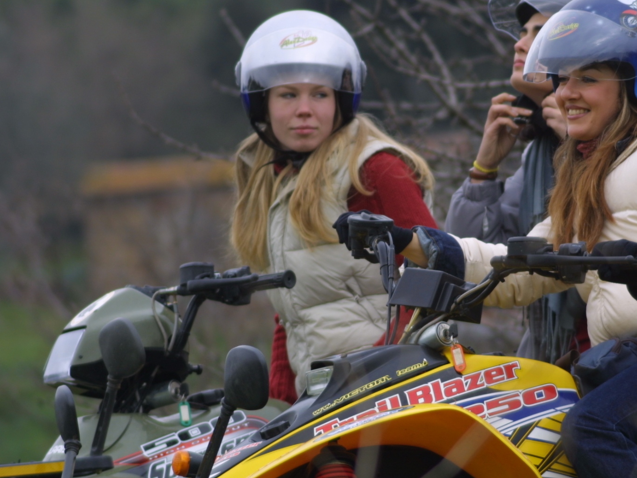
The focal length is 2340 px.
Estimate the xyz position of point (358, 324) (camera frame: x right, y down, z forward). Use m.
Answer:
(0.16, 0.34, 9.37)

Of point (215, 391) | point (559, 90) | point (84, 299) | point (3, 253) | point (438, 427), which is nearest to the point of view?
point (438, 427)

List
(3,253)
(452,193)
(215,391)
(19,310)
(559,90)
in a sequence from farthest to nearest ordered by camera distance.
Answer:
(3,253)
(19,310)
(452,193)
(215,391)
(559,90)

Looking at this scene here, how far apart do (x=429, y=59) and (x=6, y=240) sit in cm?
1251

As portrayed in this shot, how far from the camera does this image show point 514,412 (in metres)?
6.84

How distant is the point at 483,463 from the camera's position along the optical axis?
6.70m

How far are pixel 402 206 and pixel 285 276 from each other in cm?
89

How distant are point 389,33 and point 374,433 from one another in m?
8.71

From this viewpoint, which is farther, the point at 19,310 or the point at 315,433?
the point at 19,310

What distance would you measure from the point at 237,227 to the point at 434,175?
4732 millimetres

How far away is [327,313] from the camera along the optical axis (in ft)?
30.9

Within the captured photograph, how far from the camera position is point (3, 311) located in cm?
6469

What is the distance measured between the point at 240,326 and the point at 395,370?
18118 mm

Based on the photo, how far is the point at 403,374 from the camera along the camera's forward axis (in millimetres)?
6819

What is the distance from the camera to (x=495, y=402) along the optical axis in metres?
6.80

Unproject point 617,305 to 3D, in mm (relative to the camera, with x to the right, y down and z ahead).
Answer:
(957, 213, 7480)

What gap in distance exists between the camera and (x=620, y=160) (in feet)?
25.4

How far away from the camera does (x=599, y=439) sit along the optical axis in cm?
659

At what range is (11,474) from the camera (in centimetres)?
841

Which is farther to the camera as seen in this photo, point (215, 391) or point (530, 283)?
point (215, 391)

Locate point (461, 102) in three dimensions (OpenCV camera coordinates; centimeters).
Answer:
(99, -94, 1611)

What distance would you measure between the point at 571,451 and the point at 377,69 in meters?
35.2

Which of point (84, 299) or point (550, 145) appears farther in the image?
point (84, 299)
